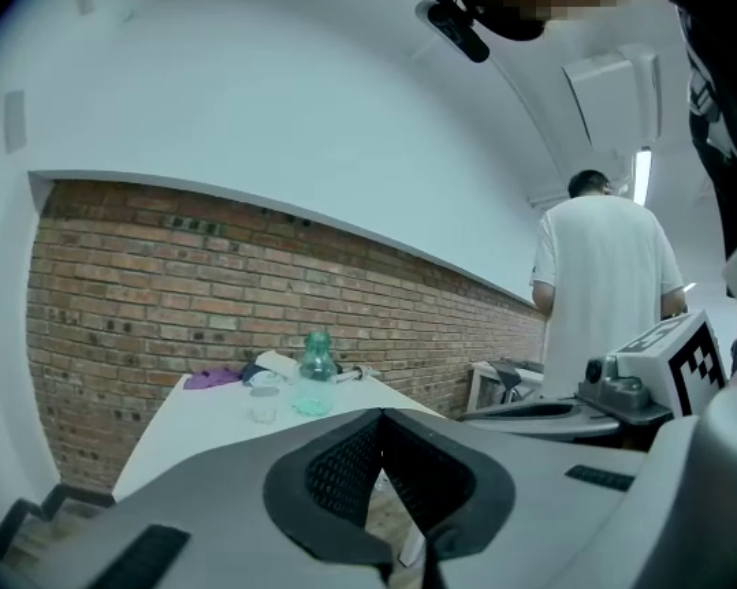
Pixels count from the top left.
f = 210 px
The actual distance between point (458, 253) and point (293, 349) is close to 42.9 inches.
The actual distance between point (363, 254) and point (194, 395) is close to 34.8 inches.
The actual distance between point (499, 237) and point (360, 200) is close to 54.6 inches.
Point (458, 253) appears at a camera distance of 48.3 inches.
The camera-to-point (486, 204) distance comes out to 58.1 inches.
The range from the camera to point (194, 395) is 18.2 inches.
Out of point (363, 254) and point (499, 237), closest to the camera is point (363, 254).
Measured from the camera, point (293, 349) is 32.3 inches away.
